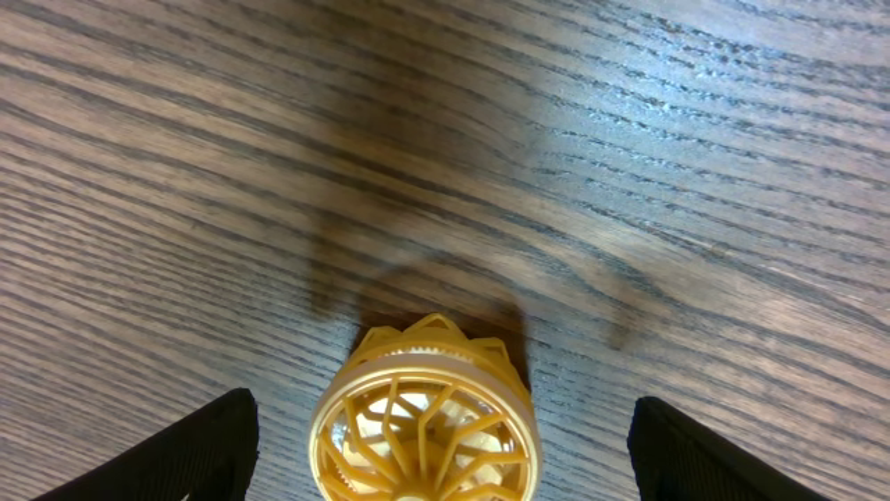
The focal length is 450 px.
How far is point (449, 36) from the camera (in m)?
0.092
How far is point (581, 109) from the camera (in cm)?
9.3
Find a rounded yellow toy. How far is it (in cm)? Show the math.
Location: (424, 430)
Endpoints: (317, 407), (531, 407)
Size in the image = 531 - 317 = 214 px
Physical size ≈ 4.5 cm
Distance from the camera = focal length * physical size / size in the image = 450 * 4.5 / 214 = 9.5 cm
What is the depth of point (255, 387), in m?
0.123
